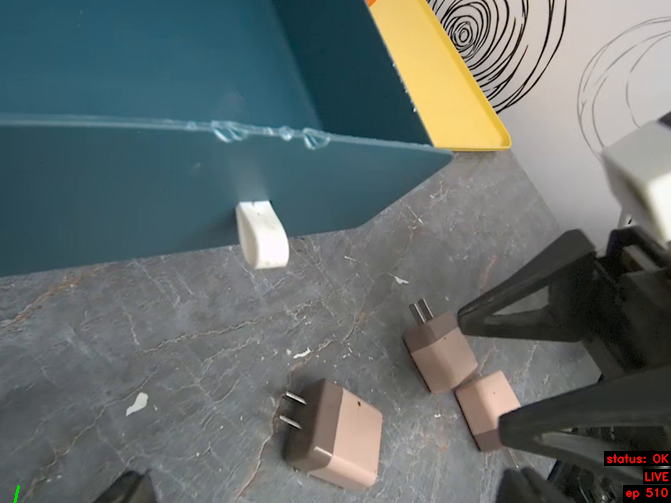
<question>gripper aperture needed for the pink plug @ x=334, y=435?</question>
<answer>5.0 cm</answer>
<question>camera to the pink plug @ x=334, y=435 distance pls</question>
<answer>21.8 cm</answer>
